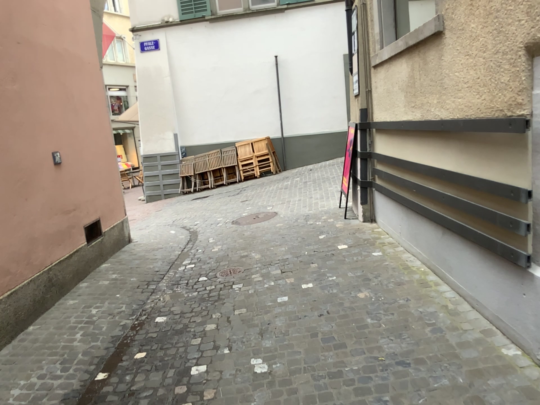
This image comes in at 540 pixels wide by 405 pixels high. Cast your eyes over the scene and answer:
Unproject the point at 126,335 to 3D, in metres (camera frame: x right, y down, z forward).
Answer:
(-1.10, 1.05, 3.56)

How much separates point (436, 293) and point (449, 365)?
0.96 metres

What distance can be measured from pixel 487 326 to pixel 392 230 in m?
2.12

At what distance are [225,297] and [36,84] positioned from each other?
2677 millimetres

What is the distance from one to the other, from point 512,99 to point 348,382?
1776 mm

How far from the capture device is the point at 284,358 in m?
2.87

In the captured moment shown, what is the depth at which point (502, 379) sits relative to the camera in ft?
7.60

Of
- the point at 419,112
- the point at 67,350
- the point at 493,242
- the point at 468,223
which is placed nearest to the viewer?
the point at 493,242

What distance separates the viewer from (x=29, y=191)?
394 centimetres

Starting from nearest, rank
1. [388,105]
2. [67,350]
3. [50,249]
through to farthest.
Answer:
[67,350]
[50,249]
[388,105]

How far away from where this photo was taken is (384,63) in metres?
4.61

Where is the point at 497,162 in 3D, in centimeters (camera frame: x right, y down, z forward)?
(136, -24, 263)

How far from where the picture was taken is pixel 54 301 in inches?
167

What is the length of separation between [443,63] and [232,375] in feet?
8.51

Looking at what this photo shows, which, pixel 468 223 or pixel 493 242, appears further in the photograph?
pixel 468 223

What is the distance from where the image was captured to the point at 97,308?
163 inches

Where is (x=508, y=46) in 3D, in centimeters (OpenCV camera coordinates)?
(130, -83, 240)

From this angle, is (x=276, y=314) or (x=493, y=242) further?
(x=276, y=314)

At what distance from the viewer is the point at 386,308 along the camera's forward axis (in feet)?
10.8

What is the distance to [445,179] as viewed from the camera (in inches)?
133

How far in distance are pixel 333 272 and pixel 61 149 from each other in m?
3.02

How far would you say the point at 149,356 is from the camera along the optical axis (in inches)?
125
